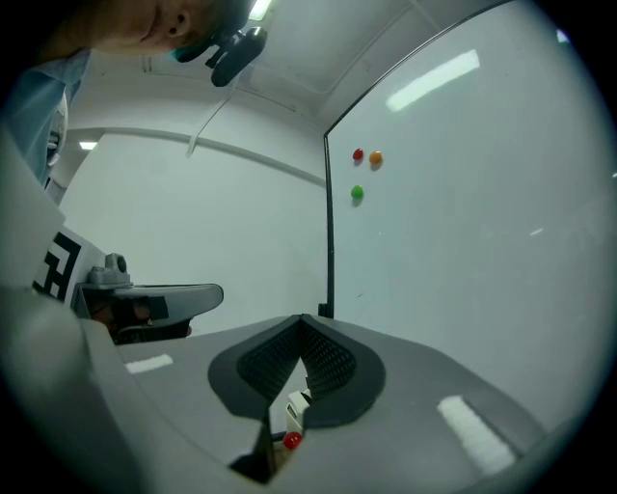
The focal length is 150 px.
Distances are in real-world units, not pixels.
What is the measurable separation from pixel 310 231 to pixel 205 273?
738 mm

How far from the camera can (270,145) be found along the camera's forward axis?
1.048 m

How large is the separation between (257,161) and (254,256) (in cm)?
74.8

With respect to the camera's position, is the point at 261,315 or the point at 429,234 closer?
the point at 429,234

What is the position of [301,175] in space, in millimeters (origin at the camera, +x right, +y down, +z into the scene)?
(-61, -603, 1171)

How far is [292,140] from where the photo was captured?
46.45 inches

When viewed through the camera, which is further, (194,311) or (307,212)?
(307,212)

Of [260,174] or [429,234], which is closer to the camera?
[429,234]

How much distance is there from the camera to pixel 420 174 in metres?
0.171

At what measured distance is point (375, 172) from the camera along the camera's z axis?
0.807 ft

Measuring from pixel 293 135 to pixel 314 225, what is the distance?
3.052 ft

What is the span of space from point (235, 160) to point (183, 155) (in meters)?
0.387

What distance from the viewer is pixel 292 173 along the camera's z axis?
3.752ft

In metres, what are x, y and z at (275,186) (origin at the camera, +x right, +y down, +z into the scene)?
(-0.247, -0.440, 1.030)

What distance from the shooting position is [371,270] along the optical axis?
0.224m

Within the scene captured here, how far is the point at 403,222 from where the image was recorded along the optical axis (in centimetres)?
19.0

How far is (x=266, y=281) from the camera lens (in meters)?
0.827
